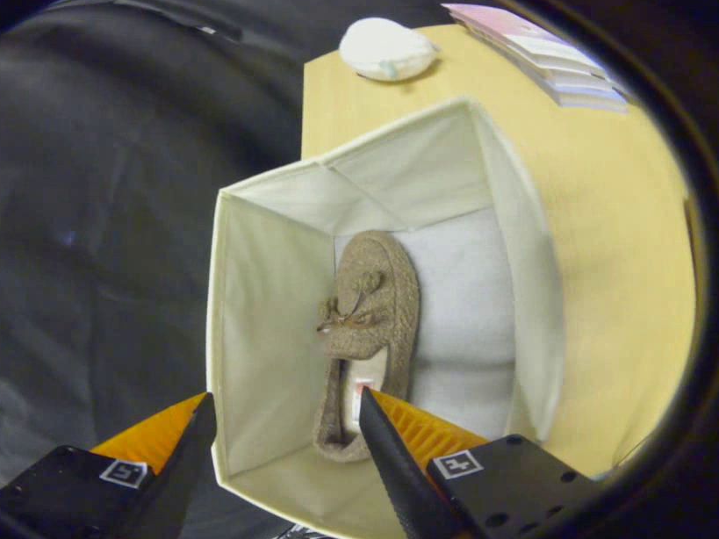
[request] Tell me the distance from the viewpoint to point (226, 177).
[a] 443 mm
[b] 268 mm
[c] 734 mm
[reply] [a]
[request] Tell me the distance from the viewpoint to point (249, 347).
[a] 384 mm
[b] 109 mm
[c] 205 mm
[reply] [c]
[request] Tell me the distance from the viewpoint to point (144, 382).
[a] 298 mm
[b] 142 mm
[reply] [a]
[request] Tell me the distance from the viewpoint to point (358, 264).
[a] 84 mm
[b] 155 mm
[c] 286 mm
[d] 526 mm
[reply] [c]
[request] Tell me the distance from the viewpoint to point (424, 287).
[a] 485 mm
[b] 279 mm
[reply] [b]
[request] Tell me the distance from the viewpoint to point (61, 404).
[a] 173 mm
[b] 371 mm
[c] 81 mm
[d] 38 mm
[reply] [a]
